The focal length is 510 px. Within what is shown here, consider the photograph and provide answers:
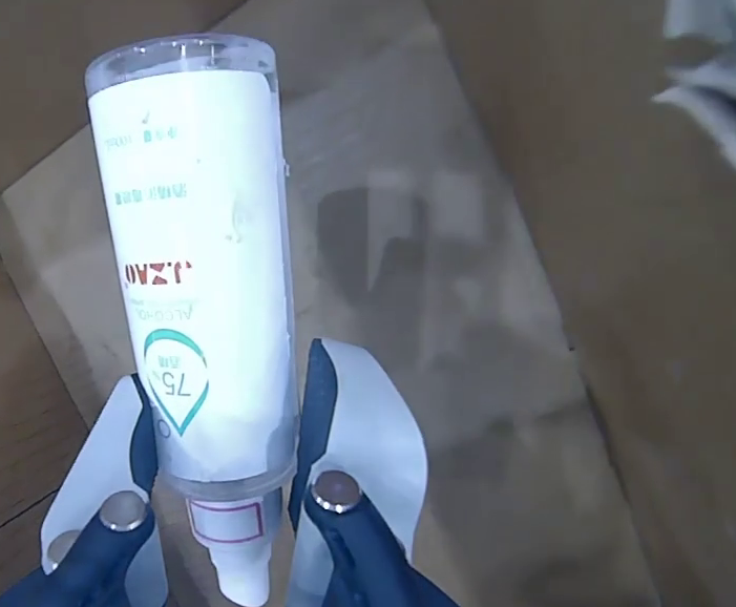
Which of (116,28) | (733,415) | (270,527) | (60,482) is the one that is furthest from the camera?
(60,482)

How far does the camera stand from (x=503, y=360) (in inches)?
8.14

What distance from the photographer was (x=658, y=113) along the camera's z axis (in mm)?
77

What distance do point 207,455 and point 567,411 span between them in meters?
0.153

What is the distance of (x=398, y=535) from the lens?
8.2 centimetres

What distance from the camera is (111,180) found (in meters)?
0.090

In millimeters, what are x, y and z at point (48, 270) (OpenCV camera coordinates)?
(-152, -16, 223)

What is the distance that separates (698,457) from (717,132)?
7.8 cm

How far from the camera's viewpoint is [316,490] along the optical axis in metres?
0.080

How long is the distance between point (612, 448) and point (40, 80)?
0.796 feet

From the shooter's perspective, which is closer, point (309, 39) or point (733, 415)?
point (733, 415)

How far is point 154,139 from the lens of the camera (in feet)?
0.279

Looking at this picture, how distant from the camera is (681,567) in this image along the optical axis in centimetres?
16.3

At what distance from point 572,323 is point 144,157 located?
146 mm

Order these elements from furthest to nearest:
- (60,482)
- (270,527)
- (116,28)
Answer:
(60,482) > (116,28) > (270,527)

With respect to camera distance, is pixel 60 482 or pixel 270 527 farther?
pixel 60 482

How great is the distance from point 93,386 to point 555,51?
226 mm

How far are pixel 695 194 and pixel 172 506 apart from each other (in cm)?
23.8

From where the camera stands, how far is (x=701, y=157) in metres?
0.072

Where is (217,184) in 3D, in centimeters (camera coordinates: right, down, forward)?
(-2.6, -2.1, 8.9)

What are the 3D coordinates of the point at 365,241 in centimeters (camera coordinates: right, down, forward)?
(-0.1, -2.3, 20.7)

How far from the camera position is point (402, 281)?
8.18 inches

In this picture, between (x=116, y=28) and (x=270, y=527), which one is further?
(x=116, y=28)
